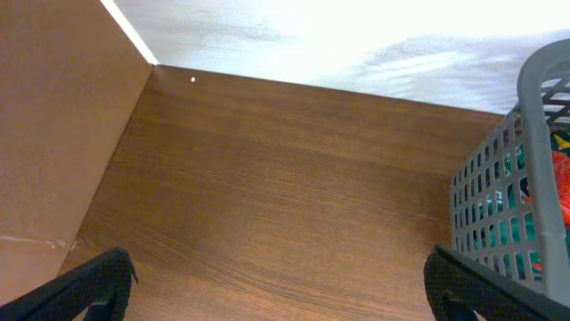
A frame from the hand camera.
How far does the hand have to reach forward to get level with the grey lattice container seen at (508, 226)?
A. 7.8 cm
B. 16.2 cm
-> B
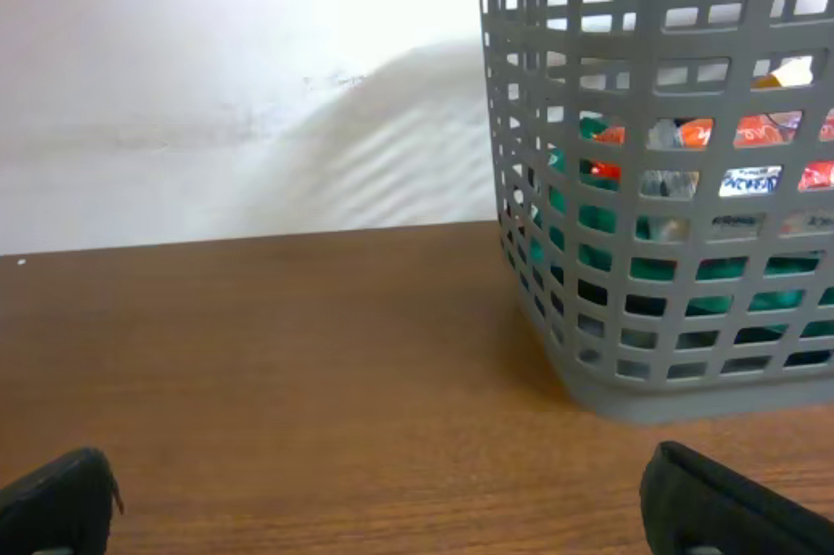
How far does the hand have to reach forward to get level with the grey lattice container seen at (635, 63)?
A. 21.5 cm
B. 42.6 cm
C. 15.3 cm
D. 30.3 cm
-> C
